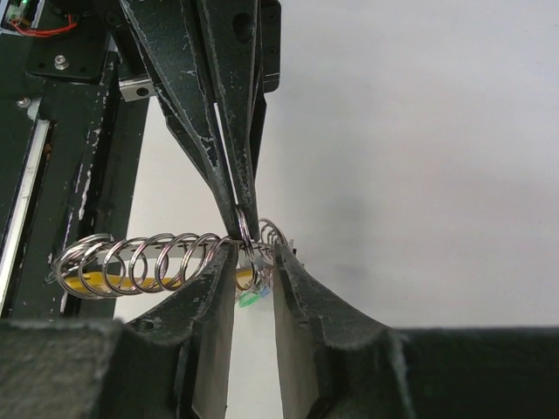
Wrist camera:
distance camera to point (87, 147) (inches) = 13.6
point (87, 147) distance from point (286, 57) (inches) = 9.0
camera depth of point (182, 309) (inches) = 3.3
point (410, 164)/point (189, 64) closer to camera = point (189, 64)
